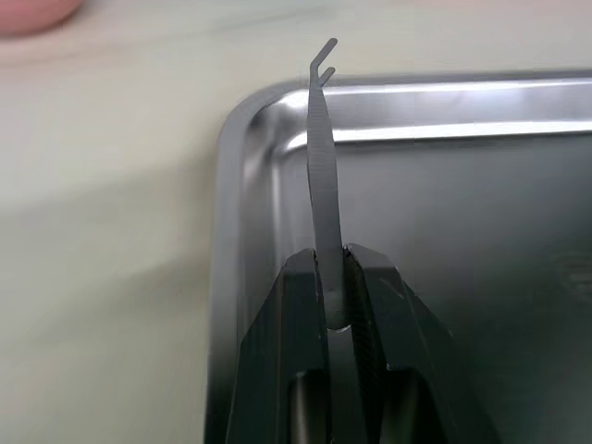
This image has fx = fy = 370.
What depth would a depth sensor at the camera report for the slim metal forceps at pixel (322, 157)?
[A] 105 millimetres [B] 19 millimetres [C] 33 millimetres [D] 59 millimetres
[A] 105 millimetres
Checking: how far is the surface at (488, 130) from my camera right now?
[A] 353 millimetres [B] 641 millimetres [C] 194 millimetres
[C] 194 millimetres
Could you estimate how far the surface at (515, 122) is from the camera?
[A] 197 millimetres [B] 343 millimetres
[A] 197 millimetres
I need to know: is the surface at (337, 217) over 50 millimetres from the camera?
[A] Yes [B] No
[A] Yes
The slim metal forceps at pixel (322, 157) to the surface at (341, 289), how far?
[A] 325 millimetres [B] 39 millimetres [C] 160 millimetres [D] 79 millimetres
[B] 39 millimetres
